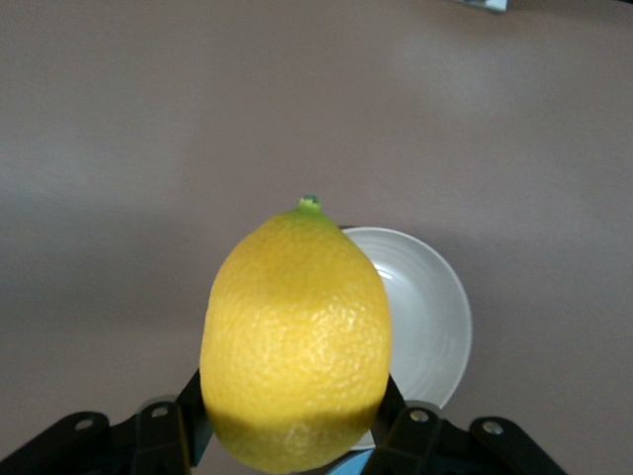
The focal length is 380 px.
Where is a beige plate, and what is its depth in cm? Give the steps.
Position in the image: (430, 317)
Endpoints: (395, 230), (450, 398)
Apparent size = √((450 − 395)² + (398 − 230)²) = 177 px
Real size ≈ 16.4 cm
Distance from the camera = focal length × real size ÷ apparent size = 380 × 16.4 ÷ 177 = 35.2 cm
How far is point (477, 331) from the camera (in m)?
0.370
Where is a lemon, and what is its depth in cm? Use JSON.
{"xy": [297, 337], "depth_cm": 10.5}
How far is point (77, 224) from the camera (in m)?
0.301
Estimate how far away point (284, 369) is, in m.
0.105
